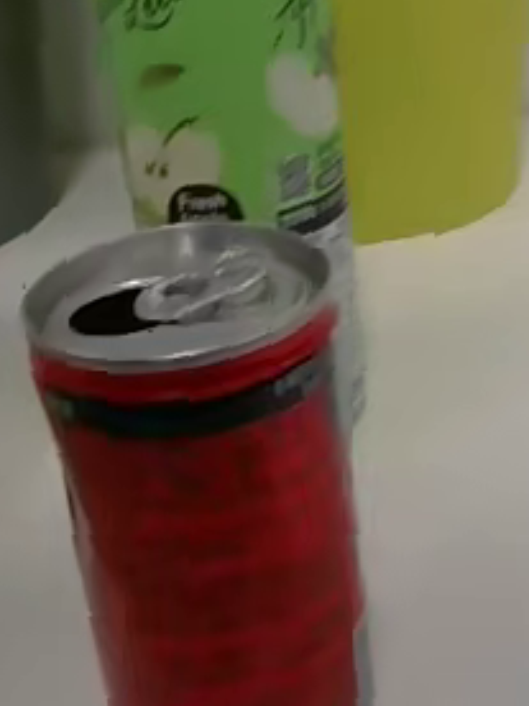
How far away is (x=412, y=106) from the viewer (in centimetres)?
40.3

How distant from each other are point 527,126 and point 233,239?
0.417 metres

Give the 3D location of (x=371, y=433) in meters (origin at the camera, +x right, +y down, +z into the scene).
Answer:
(0.033, 0.024, 0.314)

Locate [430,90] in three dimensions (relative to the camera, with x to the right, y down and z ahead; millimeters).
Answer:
(68, -107, 401)

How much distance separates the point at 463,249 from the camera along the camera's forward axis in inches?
16.59

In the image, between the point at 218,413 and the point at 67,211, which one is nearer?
the point at 218,413

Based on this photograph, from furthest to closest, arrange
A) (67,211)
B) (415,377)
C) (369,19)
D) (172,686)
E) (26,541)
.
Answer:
(67,211)
(369,19)
(415,377)
(26,541)
(172,686)

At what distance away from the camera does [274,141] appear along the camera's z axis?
255 millimetres

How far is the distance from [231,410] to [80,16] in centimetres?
46.8

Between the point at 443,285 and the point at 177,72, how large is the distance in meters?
0.182

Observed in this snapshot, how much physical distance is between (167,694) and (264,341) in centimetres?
6.9

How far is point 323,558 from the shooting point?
0.174m

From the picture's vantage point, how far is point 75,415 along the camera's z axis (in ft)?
0.511

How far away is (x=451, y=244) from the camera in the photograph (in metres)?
0.428

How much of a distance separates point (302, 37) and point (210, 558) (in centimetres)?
14.1

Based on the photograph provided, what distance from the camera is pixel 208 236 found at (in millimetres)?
185

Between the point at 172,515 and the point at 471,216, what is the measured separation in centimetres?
31.6

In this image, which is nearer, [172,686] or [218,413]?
[218,413]

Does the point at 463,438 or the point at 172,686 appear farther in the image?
the point at 463,438

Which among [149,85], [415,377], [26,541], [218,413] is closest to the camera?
[218,413]

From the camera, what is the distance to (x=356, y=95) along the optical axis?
1.300 ft

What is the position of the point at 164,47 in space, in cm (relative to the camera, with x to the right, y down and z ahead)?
(-2.5, -7.6, 24.1)

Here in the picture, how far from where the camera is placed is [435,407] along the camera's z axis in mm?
321
